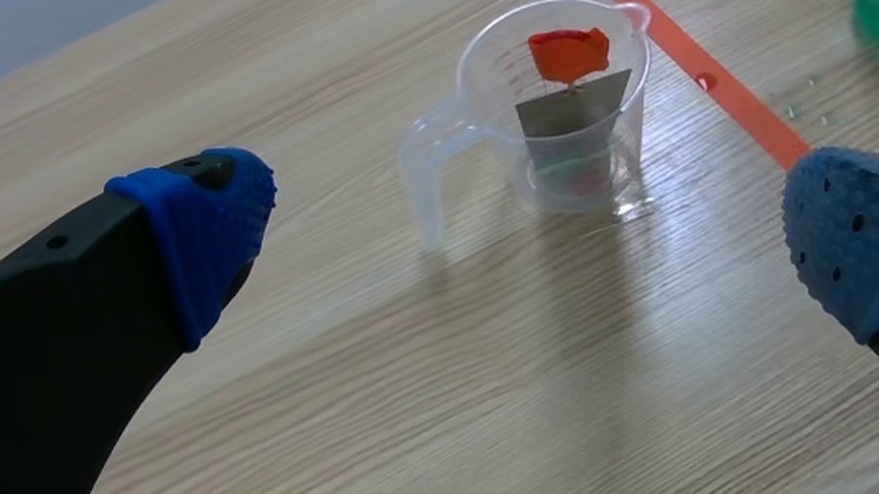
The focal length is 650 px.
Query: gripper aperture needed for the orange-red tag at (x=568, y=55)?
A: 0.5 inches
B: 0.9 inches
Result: B: 0.9 inches
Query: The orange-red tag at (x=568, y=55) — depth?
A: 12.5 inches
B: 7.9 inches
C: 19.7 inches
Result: B: 7.9 inches
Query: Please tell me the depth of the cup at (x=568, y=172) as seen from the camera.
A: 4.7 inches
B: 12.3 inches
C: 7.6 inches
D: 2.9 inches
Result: B: 12.3 inches
